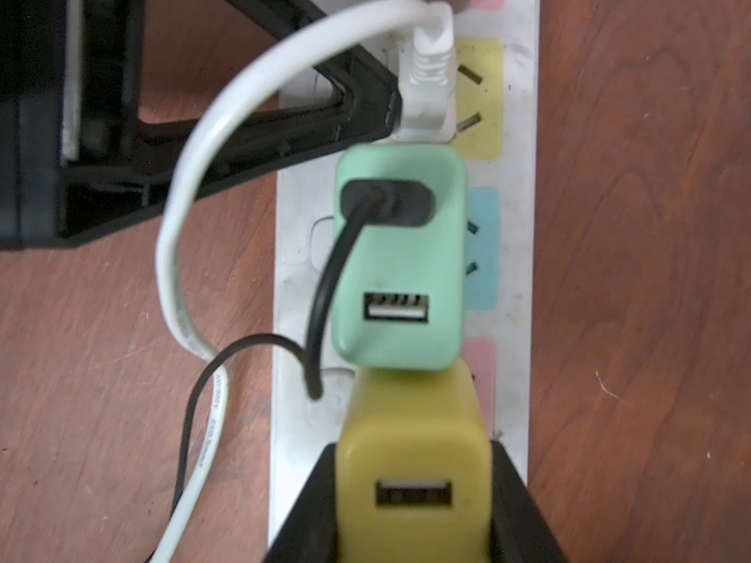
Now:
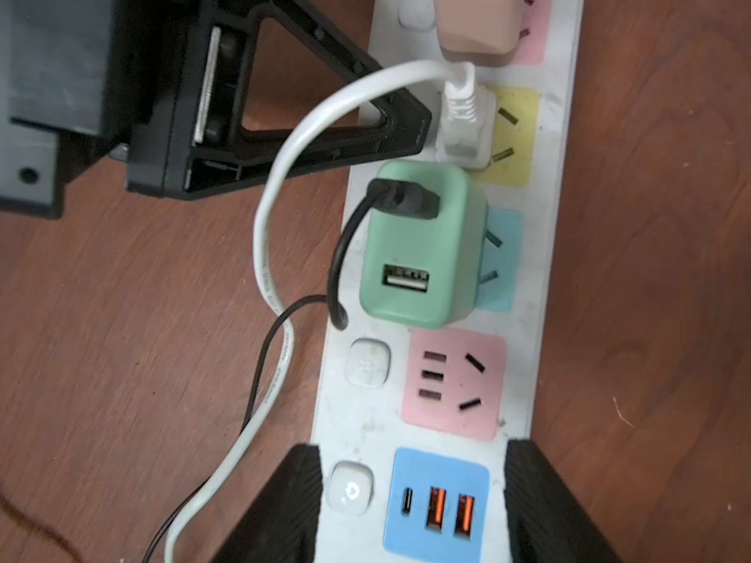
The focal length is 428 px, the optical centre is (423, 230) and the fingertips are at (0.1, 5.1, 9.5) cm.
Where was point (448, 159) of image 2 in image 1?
[408, 136]
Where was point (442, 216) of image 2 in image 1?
[439, 219]
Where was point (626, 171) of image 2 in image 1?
[589, 129]
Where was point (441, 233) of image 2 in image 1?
[438, 242]
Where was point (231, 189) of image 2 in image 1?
[136, 220]
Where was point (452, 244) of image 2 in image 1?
[455, 256]
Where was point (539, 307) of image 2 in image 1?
[526, 297]
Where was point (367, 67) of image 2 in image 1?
[310, 18]
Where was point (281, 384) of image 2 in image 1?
[219, 436]
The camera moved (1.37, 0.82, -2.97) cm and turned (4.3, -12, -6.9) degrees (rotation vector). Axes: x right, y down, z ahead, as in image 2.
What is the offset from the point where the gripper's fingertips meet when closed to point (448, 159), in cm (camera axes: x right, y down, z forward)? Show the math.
Same point in image 1: (408, 136)
Lens distortion: small
Without the rotation = (408, 136) rotated by (-4.3, 12, 6.9) degrees = (507, 172)
Disparity in x = 507 - 448 = 59 px
Pixels from centre = 507 - 423 = 84 px
Depth = (focal length * move right - pixels from centre * move ahead) / disparity = (428 * 1.37 - 84 * (-2.97)) / 59 = (586.36 - (-249.48)) / 59 = 835.84 / 59 = 14.2 cm
Right of the camera ~ 0.8 cm
Down from the camera ~ -2.2 cm
Offset = (right, down, depth) - fingertips = (0.8, -2.2, 14.2) - (0.1, 5.1, 9.5) = (0.7, -7.3, 4.7) cm
Between the fingers? no
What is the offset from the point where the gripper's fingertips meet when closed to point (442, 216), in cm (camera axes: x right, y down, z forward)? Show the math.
Same point in image 1: (439, 219)
Lens distortion: small
Without the rotation = (439, 219) rotated by (-4.3, 12, 6.9) degrees = (530, 259)
Disparity in x = 530 - 442 = 88 px
Pixels from centre = 530 - 423 = 107 px
Depth = (focal length * move right - pixels from centre * move ahead) / disparity = (428 * 1.37 - 107 * (-2.97)) / 88 = (586.36 - (-317.79)) / 88 = 904.15 / 88 = 10.3 cm
Right of the camera = (x - centre x) * depth / focal length = (442 - 423) * 10.3 / 428 = 0.5 cm
Down from the camera = (y - centre y) * depth / focal length = (216 - 230) * 10.3 / 428 = -0.3 cm
Offset = (right, down, depth) - fingertips = (0.5, -0.3, 10.3) - (0.1, 5.1, 9.5) = (0.4, -5.4, 0.8) cm
Between the fingers? no
